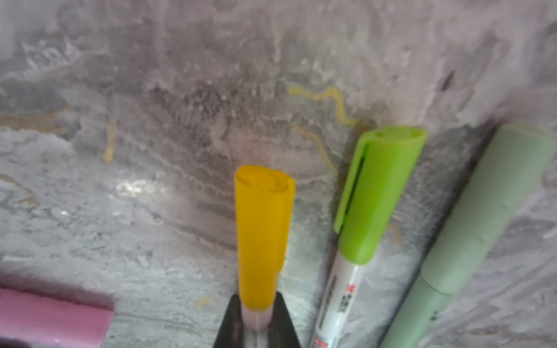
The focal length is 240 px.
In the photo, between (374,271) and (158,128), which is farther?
(374,271)

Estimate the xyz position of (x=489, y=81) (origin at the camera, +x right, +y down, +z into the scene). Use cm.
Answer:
(5.5, -2.3, 6.9)

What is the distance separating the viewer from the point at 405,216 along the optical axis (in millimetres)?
90

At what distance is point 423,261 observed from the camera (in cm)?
10.4

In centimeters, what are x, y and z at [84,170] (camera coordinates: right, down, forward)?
(-5.4, -0.1, 6.2)

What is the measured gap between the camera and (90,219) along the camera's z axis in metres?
0.070

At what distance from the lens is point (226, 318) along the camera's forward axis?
7.8cm

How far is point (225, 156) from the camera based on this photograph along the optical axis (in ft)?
0.221

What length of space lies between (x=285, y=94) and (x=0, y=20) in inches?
2.47

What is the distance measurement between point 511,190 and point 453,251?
0.080 feet

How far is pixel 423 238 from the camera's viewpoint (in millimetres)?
97

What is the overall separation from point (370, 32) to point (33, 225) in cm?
10.8

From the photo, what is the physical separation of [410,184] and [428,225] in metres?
0.021

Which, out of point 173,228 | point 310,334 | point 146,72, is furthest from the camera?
point 310,334

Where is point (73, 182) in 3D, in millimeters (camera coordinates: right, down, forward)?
(-59, 2, 63)

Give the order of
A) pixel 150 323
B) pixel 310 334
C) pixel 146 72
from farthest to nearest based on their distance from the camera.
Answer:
pixel 310 334, pixel 150 323, pixel 146 72

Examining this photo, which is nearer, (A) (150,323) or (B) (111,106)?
(B) (111,106)

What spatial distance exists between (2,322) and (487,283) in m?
0.188

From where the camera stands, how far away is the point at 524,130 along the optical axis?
0.069 m

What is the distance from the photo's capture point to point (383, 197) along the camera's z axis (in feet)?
0.228

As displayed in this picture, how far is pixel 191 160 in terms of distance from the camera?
0.217ft
